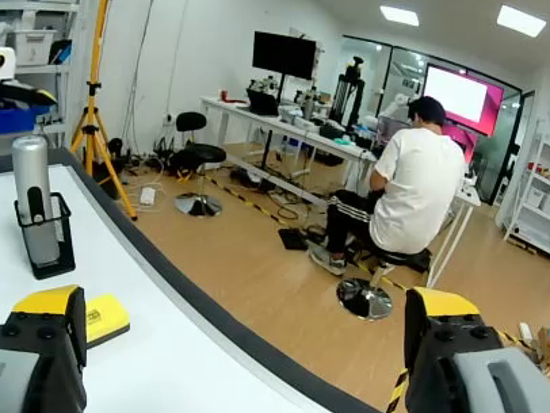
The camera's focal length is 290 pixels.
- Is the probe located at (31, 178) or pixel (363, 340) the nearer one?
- The probe located at (31, 178)
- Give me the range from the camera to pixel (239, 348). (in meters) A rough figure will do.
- Approximately 0.33 m
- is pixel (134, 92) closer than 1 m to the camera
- No
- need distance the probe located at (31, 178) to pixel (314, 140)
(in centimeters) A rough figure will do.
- Approximately 171 cm
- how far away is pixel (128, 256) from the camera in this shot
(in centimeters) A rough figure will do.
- Approximately 41 cm
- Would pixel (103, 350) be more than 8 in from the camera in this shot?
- Yes
